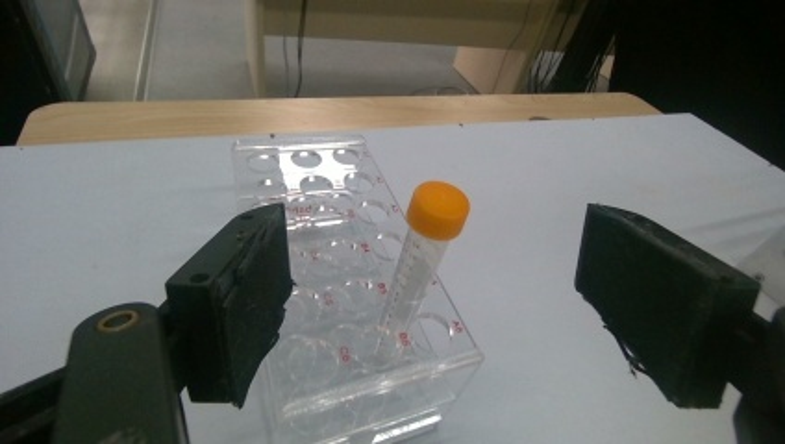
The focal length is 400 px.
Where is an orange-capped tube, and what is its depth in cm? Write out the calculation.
Pixel: (437, 213)
Endpoints: (387, 361), (447, 184)
Apparent size = √((447 - 387)² + (361 - 184)²) = 187 px
Real size ≈ 6.9 cm
Depth = focal length · real size / apparent size = 400 · 6.9 / 187 = 14.8 cm
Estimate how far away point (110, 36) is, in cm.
189.1
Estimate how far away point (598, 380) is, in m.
0.240
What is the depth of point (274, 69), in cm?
169.1
